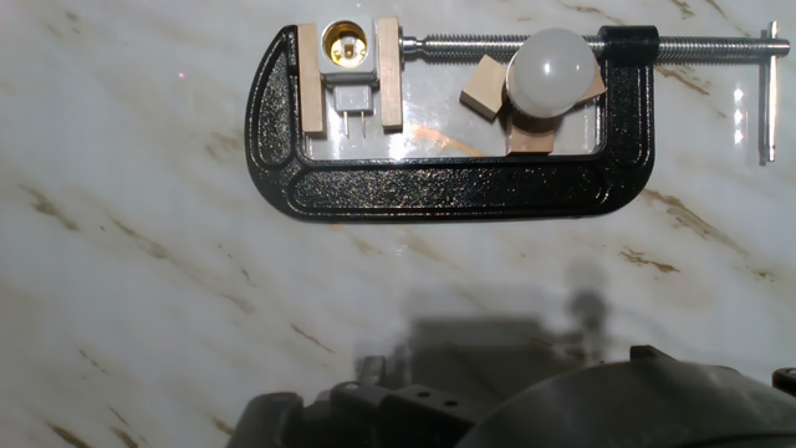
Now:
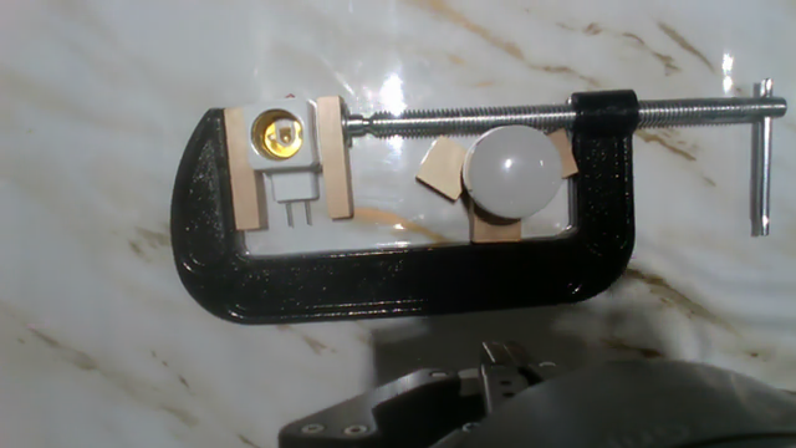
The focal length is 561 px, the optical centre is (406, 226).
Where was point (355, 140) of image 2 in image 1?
[407, 64]
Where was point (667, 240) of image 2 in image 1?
[682, 165]
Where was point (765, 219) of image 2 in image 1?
[772, 150]
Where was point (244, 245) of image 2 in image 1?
[307, 149]
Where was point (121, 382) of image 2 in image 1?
[188, 271]
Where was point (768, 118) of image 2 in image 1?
[773, 57]
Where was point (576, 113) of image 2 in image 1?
[604, 43]
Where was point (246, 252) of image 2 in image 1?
[309, 155]
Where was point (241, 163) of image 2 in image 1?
[310, 71]
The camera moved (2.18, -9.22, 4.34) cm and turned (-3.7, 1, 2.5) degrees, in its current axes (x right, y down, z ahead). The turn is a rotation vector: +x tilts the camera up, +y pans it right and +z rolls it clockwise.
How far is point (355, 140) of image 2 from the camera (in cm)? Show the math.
In image 1: (407, 64)
Lens distortion: small
Without the rotation = (407, 64) rotated by (3.7, -1, -2.5) degrees = (389, 24)
Disparity in y = 24 − 140 = -116 px
Pixels from centre = 24 − 226 = -202 px
Depth = (focal length × move down − pixels from centre × move ahead) / disparity = (561 × (-9.22) − (-202) × 4.34) / (-116) = (-5172.42 − (-876.68)) / (-116) = -4295.74 / (-116) = 37.0 cm
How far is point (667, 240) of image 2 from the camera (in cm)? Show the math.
In image 1: (682, 165)
Lens distortion: small
Without the rotation = (682, 165) rotated by (3.7, -1, -2.5) degrees = (669, 117)
Disparity in y = 117 − 240 = -123 px
Pixels from centre = 117 − 226 = -109 px
Depth = (focal length × move down − pixels from centre × move ahead) / disparity = (561 × (-9.22) − (-109) × 4.34) / (-123) = (-5172.42 − (-473.06)) / (-123) = -4699.36 / (-123) = 38.2 cm
